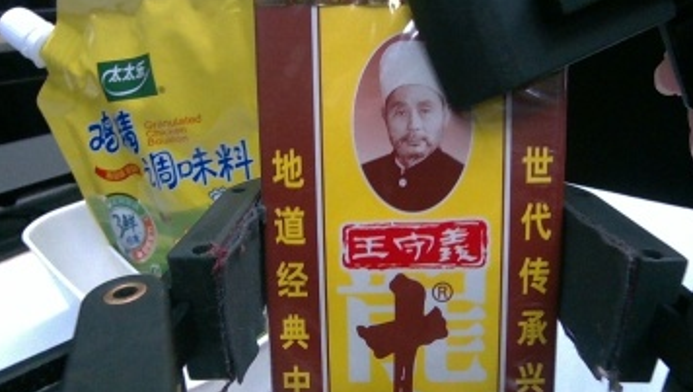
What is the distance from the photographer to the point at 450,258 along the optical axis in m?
0.075

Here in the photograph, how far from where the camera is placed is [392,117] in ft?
0.242

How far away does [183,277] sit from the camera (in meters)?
0.063

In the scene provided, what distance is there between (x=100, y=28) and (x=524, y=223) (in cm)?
21.7

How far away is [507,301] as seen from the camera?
0.076 meters

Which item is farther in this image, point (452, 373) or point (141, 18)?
point (141, 18)

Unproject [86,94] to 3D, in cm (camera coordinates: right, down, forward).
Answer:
(-13.5, -5.3, 22.5)

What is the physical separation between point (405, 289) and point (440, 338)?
0.45 inches

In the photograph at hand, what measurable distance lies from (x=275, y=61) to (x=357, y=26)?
0.015m

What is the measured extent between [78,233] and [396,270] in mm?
252

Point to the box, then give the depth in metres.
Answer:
(411, 254), 0.075 metres

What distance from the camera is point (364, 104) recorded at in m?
0.074

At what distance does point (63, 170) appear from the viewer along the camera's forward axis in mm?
1574

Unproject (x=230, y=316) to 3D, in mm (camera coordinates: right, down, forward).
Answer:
(-18, 19, 66)

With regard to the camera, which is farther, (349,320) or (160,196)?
(160,196)

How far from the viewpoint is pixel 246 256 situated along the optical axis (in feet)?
0.235

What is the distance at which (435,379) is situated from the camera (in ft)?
0.256
